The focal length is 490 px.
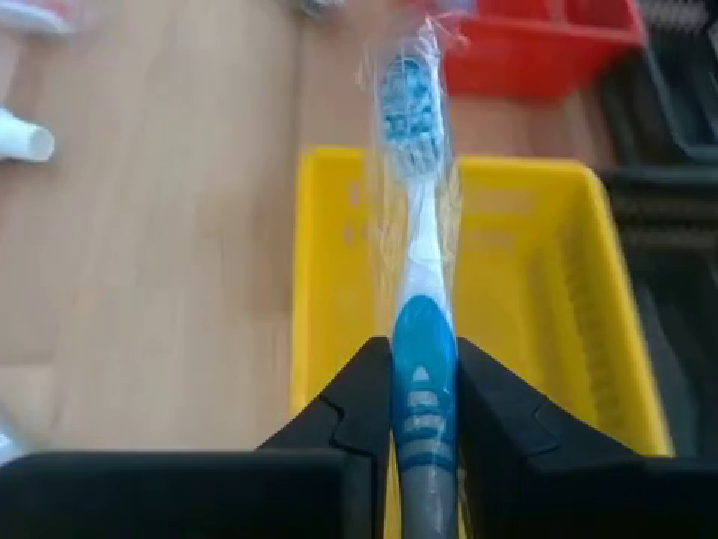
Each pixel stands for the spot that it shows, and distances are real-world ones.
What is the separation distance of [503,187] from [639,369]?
0.079 meters

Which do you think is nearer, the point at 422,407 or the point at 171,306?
the point at 422,407

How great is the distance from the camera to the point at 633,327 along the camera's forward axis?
0.158 m

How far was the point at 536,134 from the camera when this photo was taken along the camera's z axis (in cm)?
26.5

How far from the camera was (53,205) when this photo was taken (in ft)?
0.713

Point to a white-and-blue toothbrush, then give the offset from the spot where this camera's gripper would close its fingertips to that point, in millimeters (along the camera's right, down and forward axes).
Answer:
(413, 225), offset (-4, -28, -6)

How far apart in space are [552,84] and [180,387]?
23.2 cm

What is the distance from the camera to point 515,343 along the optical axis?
21.0 cm

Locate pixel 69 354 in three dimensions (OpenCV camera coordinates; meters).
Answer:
(-0.112, 0.033, 0.193)

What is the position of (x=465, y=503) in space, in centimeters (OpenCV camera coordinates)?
(1.9, 4.0, 8.2)

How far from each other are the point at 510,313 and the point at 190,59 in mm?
209

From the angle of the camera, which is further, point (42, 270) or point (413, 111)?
point (42, 270)

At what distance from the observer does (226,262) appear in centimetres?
21.5

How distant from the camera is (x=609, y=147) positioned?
0.875ft

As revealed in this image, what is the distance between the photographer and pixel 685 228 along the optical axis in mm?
219

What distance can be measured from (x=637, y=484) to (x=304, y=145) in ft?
0.746

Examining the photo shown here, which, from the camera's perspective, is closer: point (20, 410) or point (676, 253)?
point (20, 410)

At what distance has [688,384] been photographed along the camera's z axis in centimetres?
21.4
